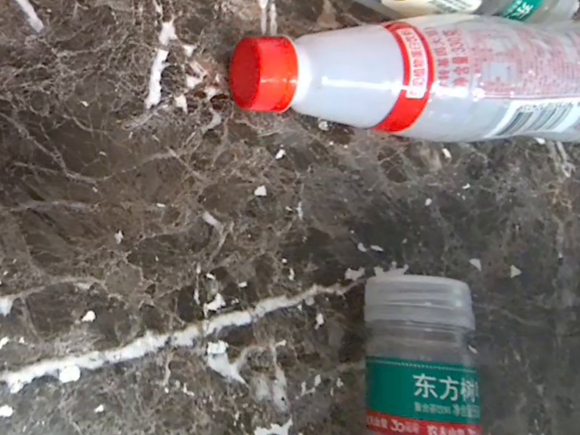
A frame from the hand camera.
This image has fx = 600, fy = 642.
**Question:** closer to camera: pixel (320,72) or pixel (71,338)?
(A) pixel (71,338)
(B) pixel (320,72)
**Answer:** A

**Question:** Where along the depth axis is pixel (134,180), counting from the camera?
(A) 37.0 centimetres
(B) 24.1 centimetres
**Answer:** B

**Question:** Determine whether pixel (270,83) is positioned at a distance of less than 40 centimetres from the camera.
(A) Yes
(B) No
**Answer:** A

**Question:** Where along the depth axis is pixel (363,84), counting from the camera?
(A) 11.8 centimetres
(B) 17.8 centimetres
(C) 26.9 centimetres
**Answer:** C

